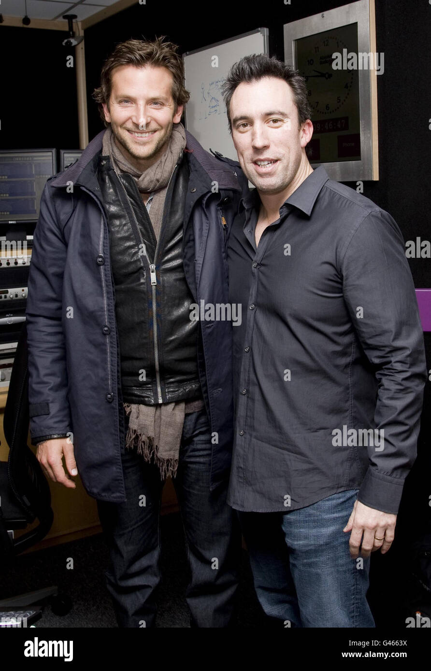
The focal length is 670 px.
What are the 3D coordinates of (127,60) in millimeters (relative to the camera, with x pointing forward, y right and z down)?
(1682, -219, -686)

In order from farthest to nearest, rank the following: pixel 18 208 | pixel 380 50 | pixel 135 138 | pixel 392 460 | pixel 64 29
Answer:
pixel 64 29, pixel 18 208, pixel 380 50, pixel 135 138, pixel 392 460

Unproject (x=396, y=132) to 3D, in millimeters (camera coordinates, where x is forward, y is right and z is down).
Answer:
(2152, 579, -648)

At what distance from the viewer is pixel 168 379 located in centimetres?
172

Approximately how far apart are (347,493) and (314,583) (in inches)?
8.5

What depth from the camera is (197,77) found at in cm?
312

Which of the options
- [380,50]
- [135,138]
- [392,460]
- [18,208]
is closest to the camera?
[392,460]

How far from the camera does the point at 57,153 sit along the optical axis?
138 inches

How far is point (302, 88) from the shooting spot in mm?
1500

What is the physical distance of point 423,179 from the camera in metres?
2.10

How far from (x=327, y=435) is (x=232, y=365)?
36 centimetres

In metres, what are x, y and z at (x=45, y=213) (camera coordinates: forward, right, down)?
(1.75, -0.44, -0.32)

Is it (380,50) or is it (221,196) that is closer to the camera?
(221,196)

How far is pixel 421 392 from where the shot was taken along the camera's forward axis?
136cm

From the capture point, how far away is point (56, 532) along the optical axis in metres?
2.93

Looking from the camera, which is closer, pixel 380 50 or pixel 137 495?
pixel 137 495

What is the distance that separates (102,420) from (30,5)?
3.27 meters

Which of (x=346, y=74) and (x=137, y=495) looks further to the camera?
(x=346, y=74)

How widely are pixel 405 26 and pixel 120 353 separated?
1356 millimetres

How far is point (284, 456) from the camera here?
145 cm

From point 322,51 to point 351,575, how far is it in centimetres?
177

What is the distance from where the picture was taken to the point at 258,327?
1494 mm

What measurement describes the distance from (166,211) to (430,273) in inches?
35.6
